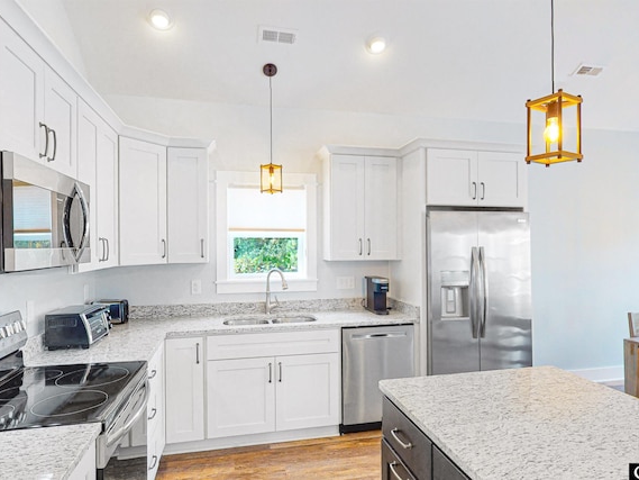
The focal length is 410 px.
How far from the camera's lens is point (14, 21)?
1556mm

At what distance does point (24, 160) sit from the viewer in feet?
4.98

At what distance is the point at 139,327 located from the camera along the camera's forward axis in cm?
311

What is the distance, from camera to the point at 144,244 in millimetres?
3113

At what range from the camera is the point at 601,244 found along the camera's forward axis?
442 centimetres

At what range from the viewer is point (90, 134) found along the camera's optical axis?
2431 mm

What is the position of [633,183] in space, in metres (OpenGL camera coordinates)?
(3.53, 0.63, -4.51)

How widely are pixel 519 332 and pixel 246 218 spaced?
258 centimetres

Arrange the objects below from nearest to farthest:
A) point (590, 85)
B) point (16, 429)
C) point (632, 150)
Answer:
point (16, 429)
point (590, 85)
point (632, 150)

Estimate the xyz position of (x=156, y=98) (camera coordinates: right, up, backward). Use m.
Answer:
(-1.41, 1.23, -3.55)

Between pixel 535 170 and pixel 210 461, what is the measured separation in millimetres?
4048

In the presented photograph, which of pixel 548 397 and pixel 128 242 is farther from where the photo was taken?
pixel 128 242

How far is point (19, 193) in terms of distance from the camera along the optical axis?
1.49 metres

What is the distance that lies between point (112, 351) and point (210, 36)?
2.28 meters

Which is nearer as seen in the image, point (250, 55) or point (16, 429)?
point (16, 429)

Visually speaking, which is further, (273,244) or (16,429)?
(273,244)

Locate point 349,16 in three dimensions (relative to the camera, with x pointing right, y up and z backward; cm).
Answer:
(22, 161, -294)

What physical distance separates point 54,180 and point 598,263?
4986 mm

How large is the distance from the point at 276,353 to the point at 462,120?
9.61ft

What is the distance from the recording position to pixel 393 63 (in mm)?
3387

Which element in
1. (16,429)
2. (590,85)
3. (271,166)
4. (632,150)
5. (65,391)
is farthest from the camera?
(632,150)

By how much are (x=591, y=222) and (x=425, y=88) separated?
244 centimetres

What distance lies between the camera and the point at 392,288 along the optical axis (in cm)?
391
